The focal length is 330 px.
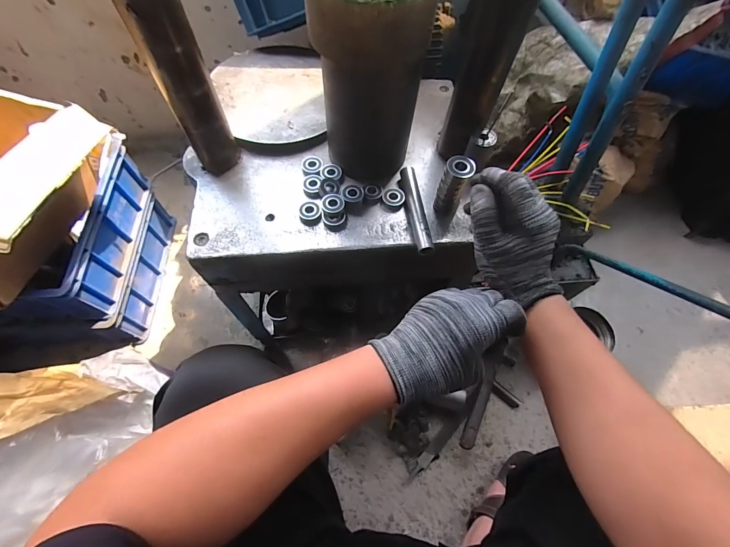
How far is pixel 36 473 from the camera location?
1.969ft

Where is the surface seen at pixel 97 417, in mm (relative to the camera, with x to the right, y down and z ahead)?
(-576, 310, 719)

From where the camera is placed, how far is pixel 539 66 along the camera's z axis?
65.9 centimetres

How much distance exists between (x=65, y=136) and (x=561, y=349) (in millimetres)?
781

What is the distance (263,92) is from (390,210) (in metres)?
0.323

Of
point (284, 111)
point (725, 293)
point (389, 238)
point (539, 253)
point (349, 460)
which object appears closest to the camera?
point (539, 253)

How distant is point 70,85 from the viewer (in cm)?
98.0

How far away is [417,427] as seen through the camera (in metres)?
0.762

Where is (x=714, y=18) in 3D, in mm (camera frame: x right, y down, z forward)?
(541, -394, 517)

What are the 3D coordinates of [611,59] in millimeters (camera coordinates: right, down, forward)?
(334, -291, 454)

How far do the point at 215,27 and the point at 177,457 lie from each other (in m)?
1.030

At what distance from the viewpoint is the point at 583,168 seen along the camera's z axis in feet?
1.705

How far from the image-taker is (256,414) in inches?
10.82

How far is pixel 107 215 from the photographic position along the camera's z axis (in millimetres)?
734

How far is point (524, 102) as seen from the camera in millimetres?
643

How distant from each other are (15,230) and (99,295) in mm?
275

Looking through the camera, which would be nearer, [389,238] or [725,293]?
[389,238]

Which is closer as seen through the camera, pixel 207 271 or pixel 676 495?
pixel 676 495

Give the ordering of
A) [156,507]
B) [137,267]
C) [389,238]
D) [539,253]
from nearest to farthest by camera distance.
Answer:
[156,507] < [539,253] < [389,238] < [137,267]

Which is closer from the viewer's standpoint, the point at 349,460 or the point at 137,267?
the point at 349,460

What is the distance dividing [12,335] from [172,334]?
0.310 m

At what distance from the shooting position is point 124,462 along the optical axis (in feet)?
0.806

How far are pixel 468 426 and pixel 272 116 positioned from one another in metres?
0.741
